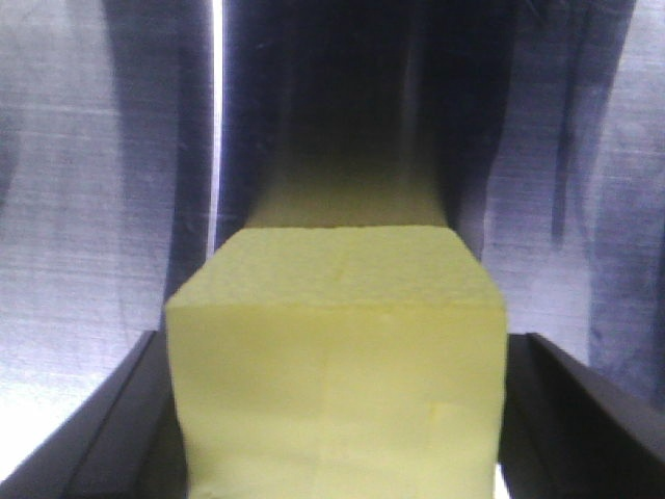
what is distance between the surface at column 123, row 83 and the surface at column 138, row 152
1.8 centimetres

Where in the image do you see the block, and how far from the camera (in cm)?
column 338, row 355, 7.7 centimetres

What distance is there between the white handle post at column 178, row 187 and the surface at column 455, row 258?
I can't tell, because I don't see any white handle post.

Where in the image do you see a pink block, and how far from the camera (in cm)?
I can't spot any pink block.

